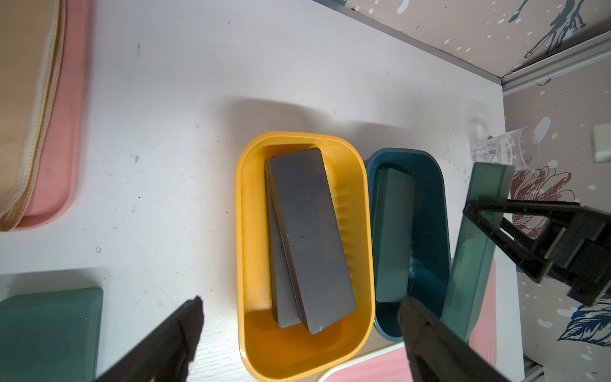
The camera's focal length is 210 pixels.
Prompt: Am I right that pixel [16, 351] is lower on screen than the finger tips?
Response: Yes

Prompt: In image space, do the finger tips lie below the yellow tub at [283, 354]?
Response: No

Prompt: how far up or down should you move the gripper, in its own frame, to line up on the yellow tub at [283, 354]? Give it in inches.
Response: Down: 7.0 in

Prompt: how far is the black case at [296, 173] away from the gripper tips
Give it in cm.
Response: Approximately 16.4 cm

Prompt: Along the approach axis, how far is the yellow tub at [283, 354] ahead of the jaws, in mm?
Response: Approximately 72 mm

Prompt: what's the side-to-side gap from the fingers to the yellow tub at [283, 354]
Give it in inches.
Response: Left: 0.8 in

